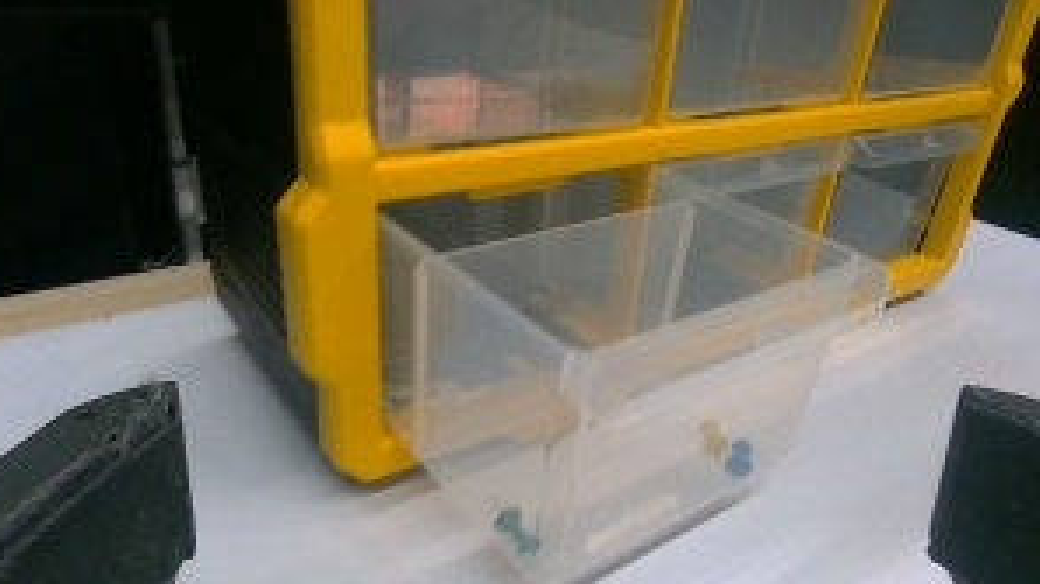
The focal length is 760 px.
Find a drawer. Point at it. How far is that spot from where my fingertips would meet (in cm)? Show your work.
Where the fingertips would meet: pixel (558, 410), depth ≈ 11.4 cm
Drawer: pixel (628, 375), depth ≈ 17.5 cm
Ahead = object depth - fingertip depth = 17.5 - 11.4 = 6.1 cm
Right of the fingertips ≈ 2.1 cm
Down from the fingertips ≈ -0.4 cm
Total distance = sqrt(ahead^2 + right^2 + down^2) = sqrt(6.1^2 + 2.1^2 + (-0.4)^2) = 6.5 cm
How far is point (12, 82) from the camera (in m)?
1.03
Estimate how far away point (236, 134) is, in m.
0.27
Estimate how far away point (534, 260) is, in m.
0.24
